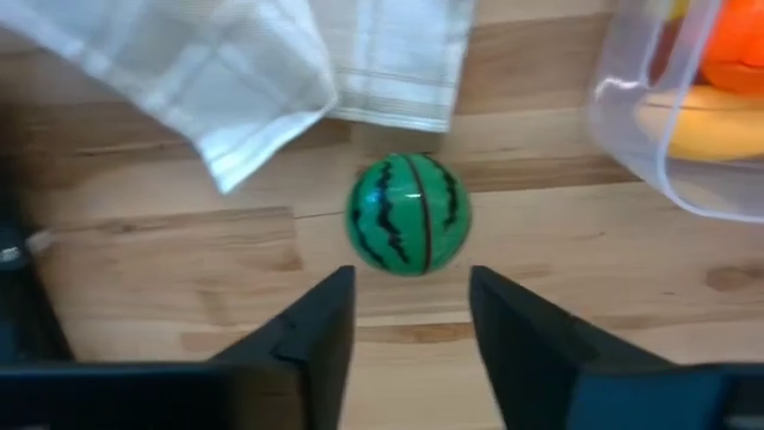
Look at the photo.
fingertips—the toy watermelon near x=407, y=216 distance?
2.5 inches.

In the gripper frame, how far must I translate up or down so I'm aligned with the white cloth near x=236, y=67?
2.4 inches up.

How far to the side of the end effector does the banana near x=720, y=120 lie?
5.5 inches to the right.

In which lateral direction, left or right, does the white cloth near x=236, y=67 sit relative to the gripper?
Left.

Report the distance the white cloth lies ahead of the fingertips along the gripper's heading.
3.5 inches.

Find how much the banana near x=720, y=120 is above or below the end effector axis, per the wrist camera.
1.5 inches up.

